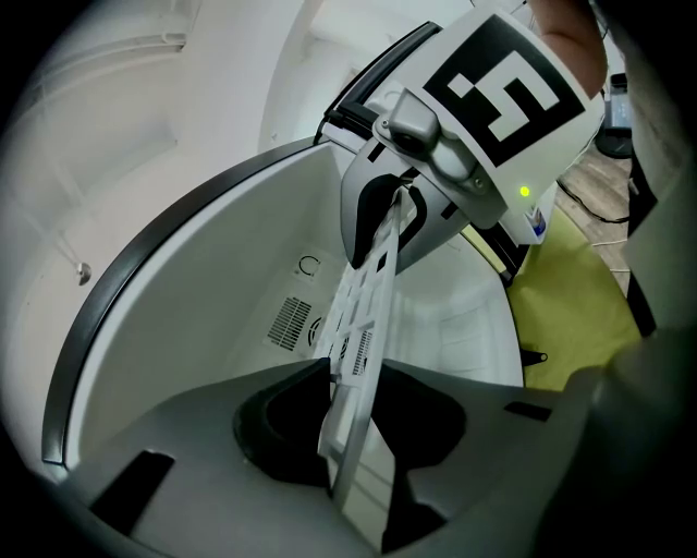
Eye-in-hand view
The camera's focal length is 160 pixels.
1. I want to know how far the spot at pixel [294, 280] is from the camera. No need to be exact.
Roughly 0.31 meters.
2. Judging by depth only, is the spot at pixel [413, 308] nearer to the viewer than the spot at pixel [281, 267]? Answer yes or no.
No
3. Find which of the spot at pixel [457, 338] and the spot at pixel [273, 213] lies farther from the camera.
I think the spot at pixel [457, 338].
4. If I'm looking through this camera, how far away is the spot at pixel [204, 231]? No need to be exact.
It's 0.08 meters away.
5. what depth is the spot at pixel [449, 330] at
No need to be exact.
The camera is 0.34 meters from the spot at pixel [449, 330].
6. Can you estimate how far the spot at pixel [449, 330] is from the spot at pixel [281, 267]? No need to be exact.
Close to 0.39 meters.
